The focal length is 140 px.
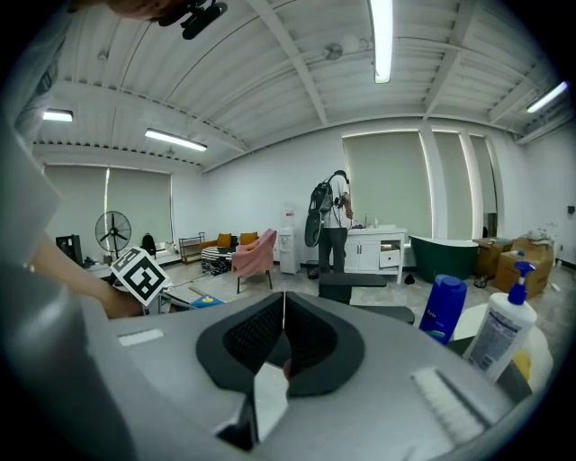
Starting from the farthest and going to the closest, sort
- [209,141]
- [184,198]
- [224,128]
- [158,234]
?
1. [184,198]
2. [158,234]
3. [209,141]
4. [224,128]

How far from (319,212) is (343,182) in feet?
1.690

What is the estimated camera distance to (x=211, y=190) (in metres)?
3.794

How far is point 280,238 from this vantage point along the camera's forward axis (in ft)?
8.240

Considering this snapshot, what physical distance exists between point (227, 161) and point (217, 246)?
7.852 ft

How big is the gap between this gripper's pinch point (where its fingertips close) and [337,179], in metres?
1.838

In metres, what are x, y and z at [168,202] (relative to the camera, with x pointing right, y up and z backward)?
(-3.256, 0.708, -3.060)

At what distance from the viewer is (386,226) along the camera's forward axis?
2.048 m

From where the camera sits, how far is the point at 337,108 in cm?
185.2

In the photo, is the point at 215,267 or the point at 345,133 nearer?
the point at 345,133

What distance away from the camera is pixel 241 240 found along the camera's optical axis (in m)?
3.123

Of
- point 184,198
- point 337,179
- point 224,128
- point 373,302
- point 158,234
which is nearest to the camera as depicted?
point 373,302

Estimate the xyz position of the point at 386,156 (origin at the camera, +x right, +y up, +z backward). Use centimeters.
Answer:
(186.2, 132.5, -201.7)

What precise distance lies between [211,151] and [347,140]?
126.90 inches

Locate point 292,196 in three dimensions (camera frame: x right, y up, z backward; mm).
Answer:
(141, 639, -2764)

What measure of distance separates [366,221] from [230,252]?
2768 mm

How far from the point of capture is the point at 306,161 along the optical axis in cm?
258.9

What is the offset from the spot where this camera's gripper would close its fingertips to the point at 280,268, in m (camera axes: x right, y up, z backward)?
(-0.103, -0.736, -2.432)

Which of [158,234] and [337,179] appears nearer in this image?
[337,179]

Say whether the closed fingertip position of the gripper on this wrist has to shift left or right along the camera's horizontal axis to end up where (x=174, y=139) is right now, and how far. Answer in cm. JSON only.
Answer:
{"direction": "left", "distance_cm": 186.2}

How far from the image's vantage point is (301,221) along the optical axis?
8.902ft

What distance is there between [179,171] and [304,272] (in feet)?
13.889

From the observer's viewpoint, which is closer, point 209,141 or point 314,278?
point 314,278

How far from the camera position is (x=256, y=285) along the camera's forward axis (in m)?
2.083

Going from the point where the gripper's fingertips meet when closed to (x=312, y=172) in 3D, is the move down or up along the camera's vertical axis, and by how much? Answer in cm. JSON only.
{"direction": "up", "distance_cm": 114.6}

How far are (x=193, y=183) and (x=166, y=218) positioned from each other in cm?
130.2

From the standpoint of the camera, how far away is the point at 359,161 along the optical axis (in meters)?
2.235
